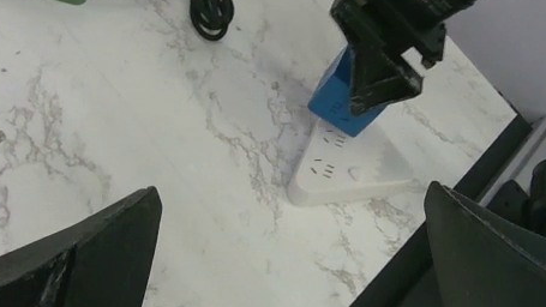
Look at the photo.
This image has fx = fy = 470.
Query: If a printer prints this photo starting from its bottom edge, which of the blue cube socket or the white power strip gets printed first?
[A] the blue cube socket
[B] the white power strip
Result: B
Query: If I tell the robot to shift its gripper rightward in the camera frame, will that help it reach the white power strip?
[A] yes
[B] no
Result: A
